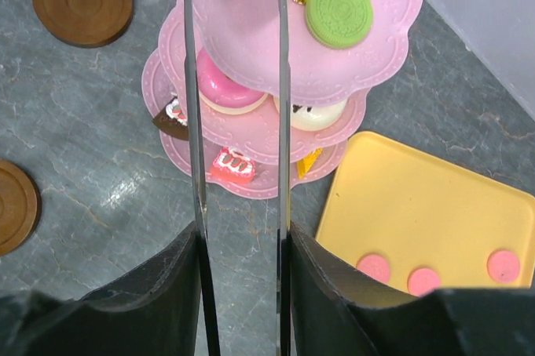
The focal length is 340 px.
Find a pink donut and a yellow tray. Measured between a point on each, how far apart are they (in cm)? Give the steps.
Pink donut: at (230, 98), depth ≈ 28.4 cm
Yellow tray: at (418, 213), depth ≈ 44.3 cm
Gap in the image plane ≈ 26.1 cm
Depth gap = 44.3 − 28.4 = 15.9 cm
Total distance = √(gap in the image plane² + depth gap²) = √(26.1² + 15.9²) = 30.6 cm
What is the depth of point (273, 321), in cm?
40.6
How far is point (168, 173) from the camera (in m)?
0.399
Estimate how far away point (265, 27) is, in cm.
21.4
